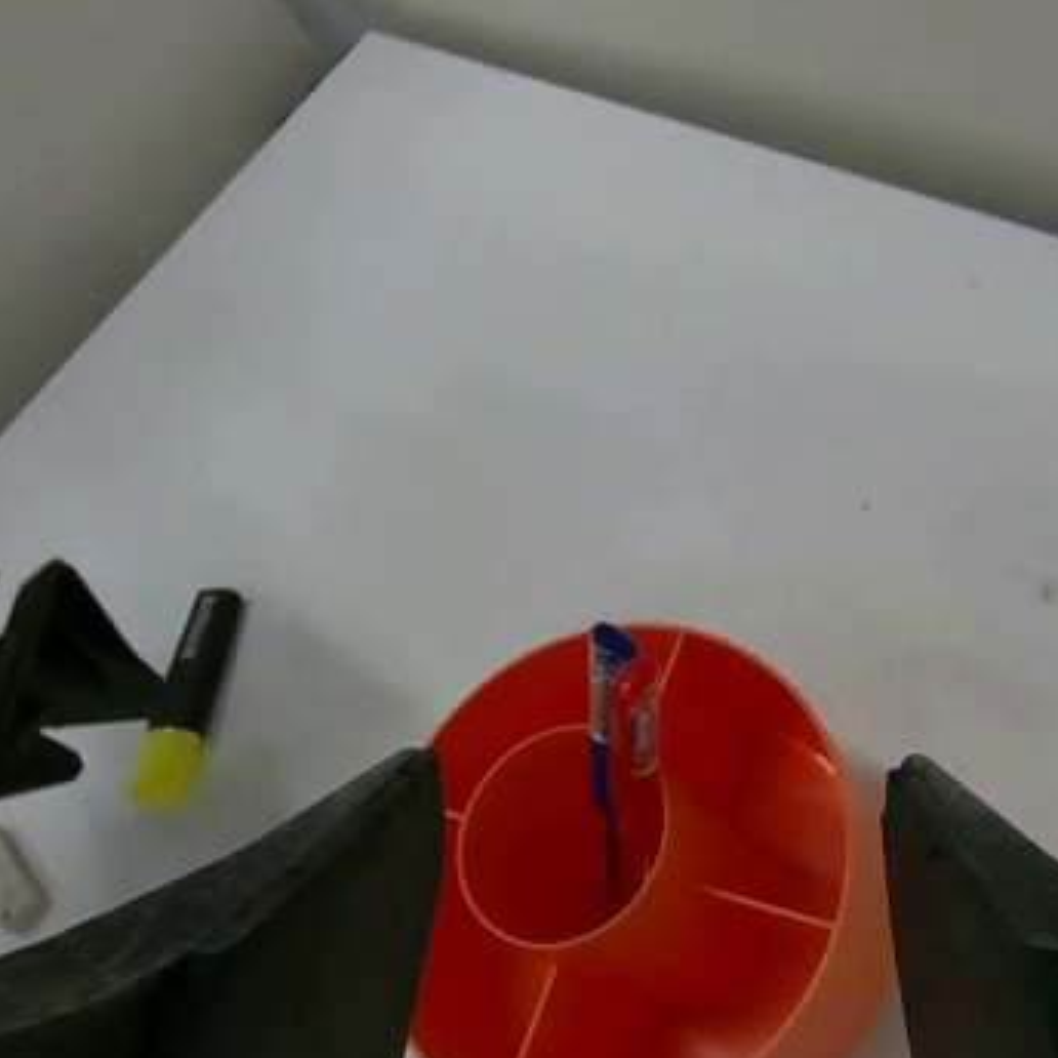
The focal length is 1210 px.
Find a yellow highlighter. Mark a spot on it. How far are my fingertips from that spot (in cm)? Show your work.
Where the fingertips would meet: at (659, 780), depth ≈ 14.9 cm
Yellow highlighter: at (176, 733), depth ≈ 53.0 cm
Ahead = object depth - fingertip depth = 53.0 - 14.9 = 38.1 cm
Right of the fingertips ≈ -22.8 cm
Down from the fingertips ≈ 2.9 cm
Straight-line distance = sqrt(ahead^2 + right^2 + down^2) = sqrt(38.1^2 + (-22.8)^2 + 2.9^2) = 44.5 cm
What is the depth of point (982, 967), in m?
0.096
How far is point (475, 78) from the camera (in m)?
0.696
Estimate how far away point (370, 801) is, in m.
0.124
